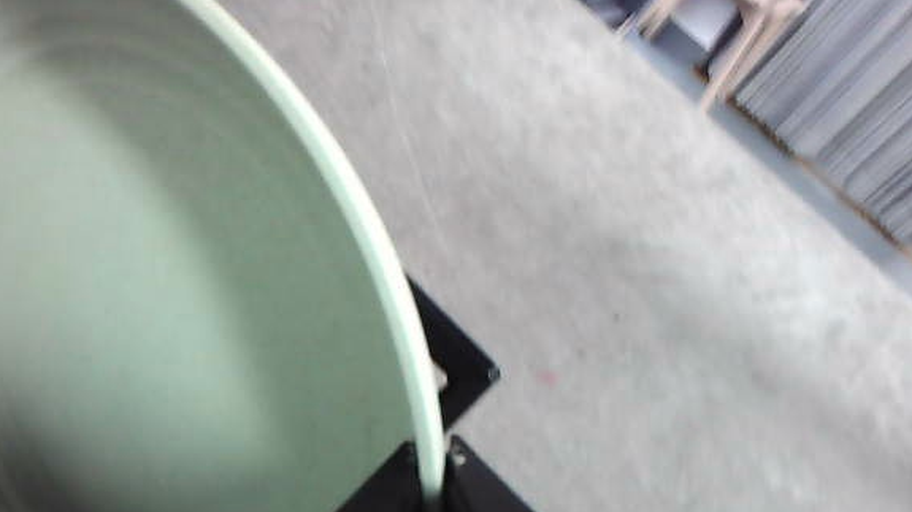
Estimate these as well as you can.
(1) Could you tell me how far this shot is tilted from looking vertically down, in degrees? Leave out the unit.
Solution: 52
